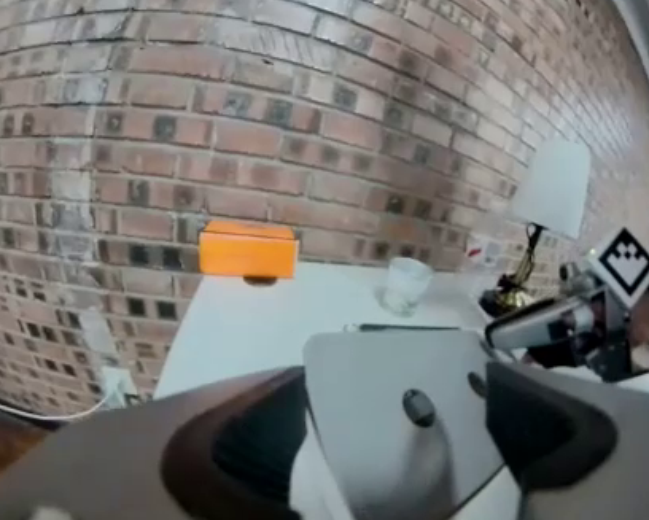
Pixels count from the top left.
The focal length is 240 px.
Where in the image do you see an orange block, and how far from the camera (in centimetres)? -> column 247, row 250, 40 centimetres
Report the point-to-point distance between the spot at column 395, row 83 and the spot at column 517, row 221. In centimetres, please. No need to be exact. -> 59
